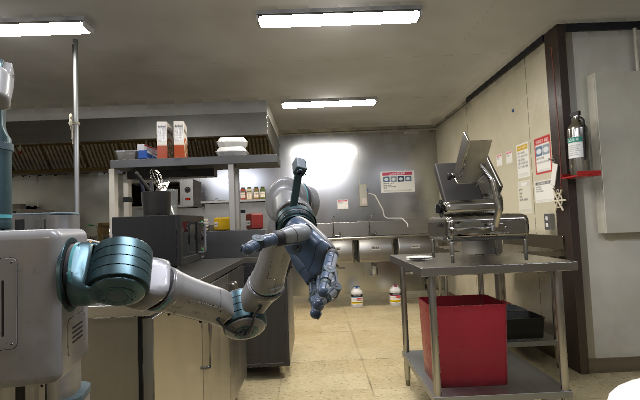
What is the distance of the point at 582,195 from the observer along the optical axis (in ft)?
9.914

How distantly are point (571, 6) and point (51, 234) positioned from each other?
324.4 cm

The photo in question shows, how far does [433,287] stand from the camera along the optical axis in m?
2.160

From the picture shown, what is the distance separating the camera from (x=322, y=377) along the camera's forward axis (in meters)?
3.079

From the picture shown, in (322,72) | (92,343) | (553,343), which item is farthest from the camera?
(322,72)

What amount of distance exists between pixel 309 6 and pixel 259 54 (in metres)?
0.831

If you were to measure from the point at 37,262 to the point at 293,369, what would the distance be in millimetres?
2863

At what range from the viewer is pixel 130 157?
318.6 cm

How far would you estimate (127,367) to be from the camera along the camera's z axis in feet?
4.072

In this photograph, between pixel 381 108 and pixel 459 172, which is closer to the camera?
pixel 459 172

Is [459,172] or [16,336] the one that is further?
[459,172]

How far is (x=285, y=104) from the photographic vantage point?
15.274 feet

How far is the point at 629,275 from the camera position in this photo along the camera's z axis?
9.828 ft

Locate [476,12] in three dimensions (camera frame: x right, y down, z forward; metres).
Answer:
(1.030, -1.234, 2.846)

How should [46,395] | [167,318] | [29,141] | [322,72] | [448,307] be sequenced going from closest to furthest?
1. [46,395]
2. [167,318]
3. [448,307]
4. [322,72]
5. [29,141]

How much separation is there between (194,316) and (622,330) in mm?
3219

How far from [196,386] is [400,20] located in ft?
7.802

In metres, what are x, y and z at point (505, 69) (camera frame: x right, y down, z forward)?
(1.657, -1.166, 3.861)

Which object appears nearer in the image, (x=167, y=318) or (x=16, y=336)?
(x=16, y=336)

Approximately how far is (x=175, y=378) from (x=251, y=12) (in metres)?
2.192

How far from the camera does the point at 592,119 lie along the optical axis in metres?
3.019

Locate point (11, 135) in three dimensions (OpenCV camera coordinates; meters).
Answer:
(-3.249, -0.679, 4.553)

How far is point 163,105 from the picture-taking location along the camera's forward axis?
462.1 centimetres
